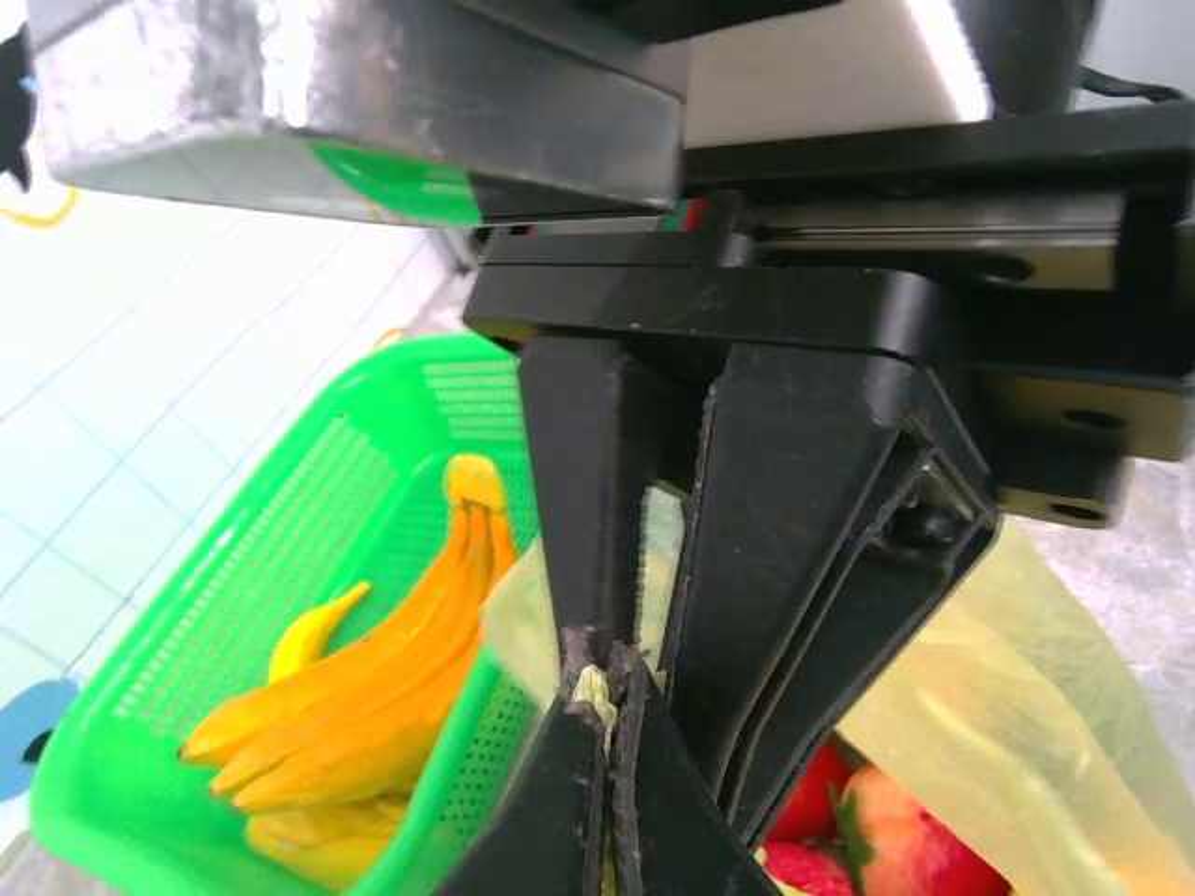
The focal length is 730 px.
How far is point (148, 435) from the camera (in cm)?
59.2
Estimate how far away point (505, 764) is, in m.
0.387
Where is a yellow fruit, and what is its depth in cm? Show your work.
Location: (305, 643)
Endpoints: (268, 678), (364, 582)
Size in the image = sqrt((364 - 268)**2 + (678 - 582)**2) = 136 px
Real size ~ 8.9 cm
Distance from the camera = focal length * real size / size in the image = 730 * 8.9 / 136 = 47.8 cm
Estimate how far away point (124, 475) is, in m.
0.577
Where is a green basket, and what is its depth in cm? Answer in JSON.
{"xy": [342, 508], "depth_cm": 55.0}
